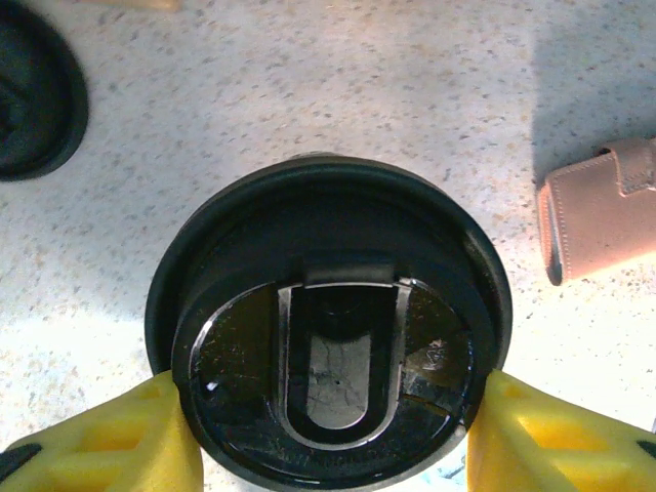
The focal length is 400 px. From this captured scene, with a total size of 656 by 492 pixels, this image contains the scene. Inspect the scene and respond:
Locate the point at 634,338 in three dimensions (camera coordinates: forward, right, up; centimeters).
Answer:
(29.7, 22.8, -6.6)

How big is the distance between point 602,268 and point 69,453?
0.290m

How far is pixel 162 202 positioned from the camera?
22.6 centimetres

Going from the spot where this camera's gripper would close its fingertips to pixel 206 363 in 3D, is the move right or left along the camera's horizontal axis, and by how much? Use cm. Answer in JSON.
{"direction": "left", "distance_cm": 2.7}

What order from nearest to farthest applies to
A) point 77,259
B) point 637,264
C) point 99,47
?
point 99,47 → point 77,259 → point 637,264

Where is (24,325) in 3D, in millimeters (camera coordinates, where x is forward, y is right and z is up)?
(234, -180, -44)

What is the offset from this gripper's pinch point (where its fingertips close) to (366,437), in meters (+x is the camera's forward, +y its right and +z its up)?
(-0.003, 0.007, -0.007)

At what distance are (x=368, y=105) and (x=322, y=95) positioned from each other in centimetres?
2.7

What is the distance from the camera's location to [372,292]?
0.079m

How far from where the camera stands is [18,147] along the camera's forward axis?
19.3 cm

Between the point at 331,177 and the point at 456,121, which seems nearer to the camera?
the point at 331,177

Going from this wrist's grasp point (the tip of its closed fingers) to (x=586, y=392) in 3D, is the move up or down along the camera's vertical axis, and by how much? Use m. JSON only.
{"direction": "down", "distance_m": 0.074}

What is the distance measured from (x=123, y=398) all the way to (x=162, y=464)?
1.9cm

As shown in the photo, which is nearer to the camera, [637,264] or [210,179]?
[210,179]

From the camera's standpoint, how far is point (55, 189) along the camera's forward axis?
8.52 inches

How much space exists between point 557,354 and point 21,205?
357 mm

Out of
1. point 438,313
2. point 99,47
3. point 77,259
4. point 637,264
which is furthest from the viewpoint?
point 637,264

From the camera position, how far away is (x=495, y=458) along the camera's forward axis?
0.237ft

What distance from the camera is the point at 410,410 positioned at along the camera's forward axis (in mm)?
90

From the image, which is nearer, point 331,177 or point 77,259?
point 331,177

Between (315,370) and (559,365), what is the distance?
0.278m

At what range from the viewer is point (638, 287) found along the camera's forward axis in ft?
0.935

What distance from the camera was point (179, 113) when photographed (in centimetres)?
21.5

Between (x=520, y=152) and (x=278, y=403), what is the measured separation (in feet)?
0.742

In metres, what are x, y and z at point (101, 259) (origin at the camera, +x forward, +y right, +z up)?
(0.230, -0.131, -0.006)

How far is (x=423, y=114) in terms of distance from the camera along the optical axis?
0.232 metres

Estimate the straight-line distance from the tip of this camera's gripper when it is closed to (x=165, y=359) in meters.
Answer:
0.042
